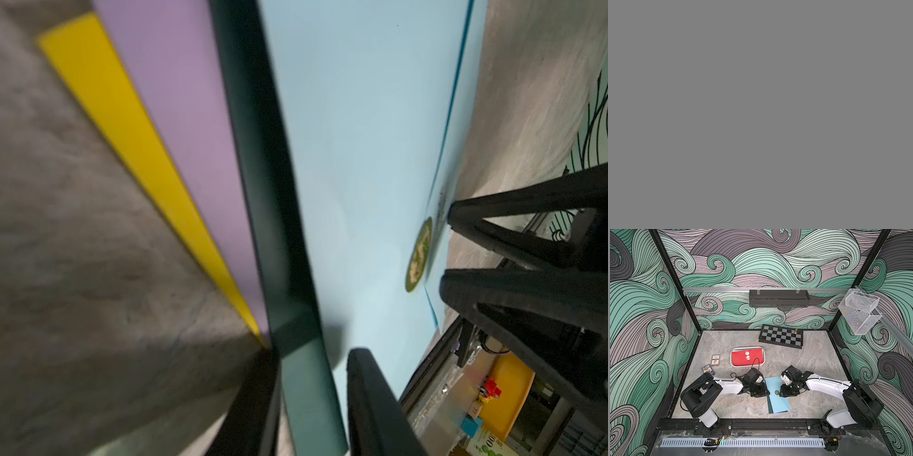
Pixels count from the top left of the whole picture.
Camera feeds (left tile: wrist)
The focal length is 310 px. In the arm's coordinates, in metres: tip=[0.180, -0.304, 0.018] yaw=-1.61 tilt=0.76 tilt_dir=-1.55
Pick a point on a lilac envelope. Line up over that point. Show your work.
Lilac envelope: at (172, 96)
Where the gripper would land: (295, 343)
Gap right in the picture ≈ -0.025 m
Gap up in the picture ≈ 0.076 m
Picture right, in the arm's axes = (cos(yaw), sin(yaw)) = (cos(-1.61), sin(-1.61)) = (-0.039, -0.999)
Picture up, in the arm's axes = (-sin(yaw), cos(yaw)) = (0.999, -0.039)
Move = gap right * picture right + gap up * picture up = -0.025 * (-0.039, -0.999) + 0.076 * (0.999, -0.039) = (0.077, 0.022) m
Target = tip + move = (0.180, -0.304) + (0.077, 0.022) = (0.257, -0.282) m
Length of the move = sqrt(0.077^2 + 0.022^2) = 0.080 m
Lined up to begin with (within 0.02 m)? 0.080 >= 0.02, so no
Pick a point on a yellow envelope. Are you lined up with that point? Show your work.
Yellow envelope: at (117, 119)
Where the gripper would land: (295, 343)
Gap right in the picture ≈ -0.034 m
Gap up in the picture ≈ 0.074 m
Picture right, in the arm's axes = (cos(yaw), sin(yaw)) = (cos(-1.61), sin(-1.61)) = (-0.039, -0.999)
Picture up, in the arm's axes = (-sin(yaw), cos(yaw)) = (0.999, -0.039)
Move = gap right * picture right + gap up * picture up = -0.034 * (-0.039, -0.999) + 0.074 * (0.999, -0.039) = (0.075, 0.031) m
Target = tip + move = (0.180, -0.304) + (0.075, 0.031) = (0.255, -0.273) m
Length of the move = sqrt(0.075^2 + 0.031^2) = 0.081 m
Lined up (within 0.02 m)? 0.081 >= 0.02, so no
